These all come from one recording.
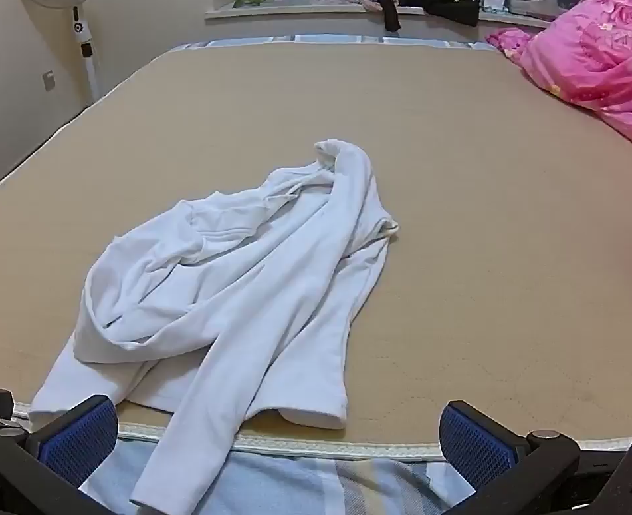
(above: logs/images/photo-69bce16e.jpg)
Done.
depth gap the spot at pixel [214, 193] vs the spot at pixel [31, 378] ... 28.0cm
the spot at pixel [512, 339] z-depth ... 47.3cm
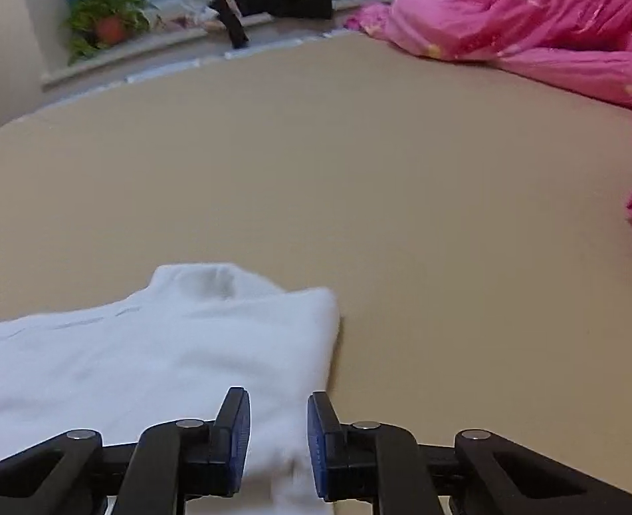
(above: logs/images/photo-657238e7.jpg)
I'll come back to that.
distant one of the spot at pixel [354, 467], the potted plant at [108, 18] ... the potted plant at [108, 18]
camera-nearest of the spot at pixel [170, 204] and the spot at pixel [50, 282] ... the spot at pixel [50, 282]
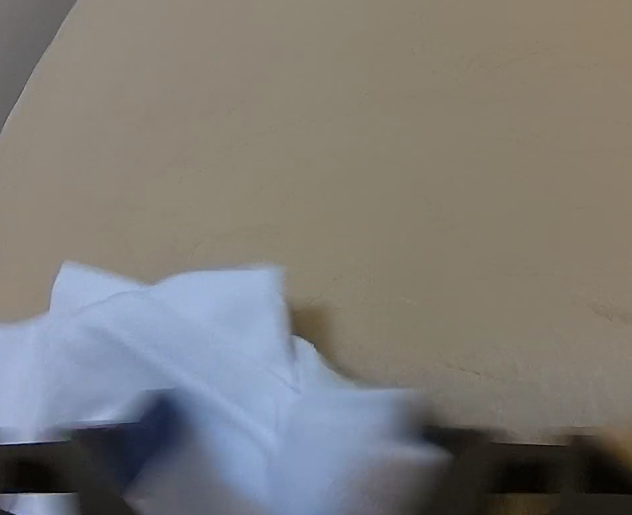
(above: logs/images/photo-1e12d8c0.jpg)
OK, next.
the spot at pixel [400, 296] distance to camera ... 17.2cm
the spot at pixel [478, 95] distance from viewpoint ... 18.1cm
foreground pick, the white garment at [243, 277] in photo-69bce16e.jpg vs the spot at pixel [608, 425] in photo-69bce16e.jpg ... the spot at pixel [608, 425] in photo-69bce16e.jpg
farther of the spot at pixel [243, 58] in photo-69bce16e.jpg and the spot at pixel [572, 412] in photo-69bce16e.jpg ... the spot at pixel [243, 58] in photo-69bce16e.jpg
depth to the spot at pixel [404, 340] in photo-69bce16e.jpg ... 47.5cm
